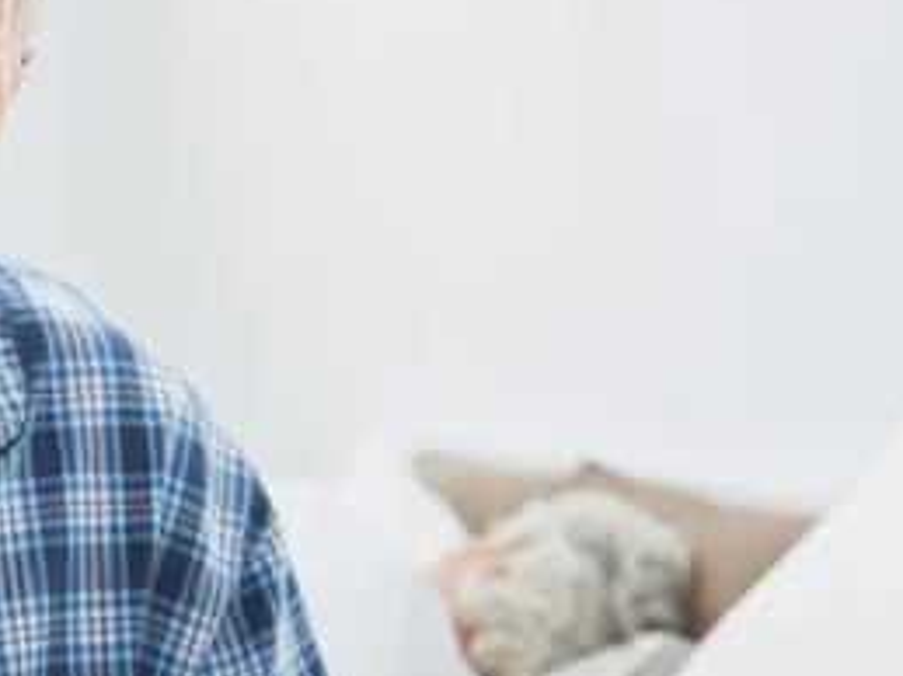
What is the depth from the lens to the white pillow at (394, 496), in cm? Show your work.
Opposite edges: (360, 450), (465, 544)
Actual size across the view ≈ 15.1 cm
Size in pixels = √((465 - 360)² + (544 - 450)²) = 141 px
Focal length ≈ 2360 px
Distance from the camera = focal length · actual size / size in pixels = 2360 · 15.1 / 141 = 252.7 cm
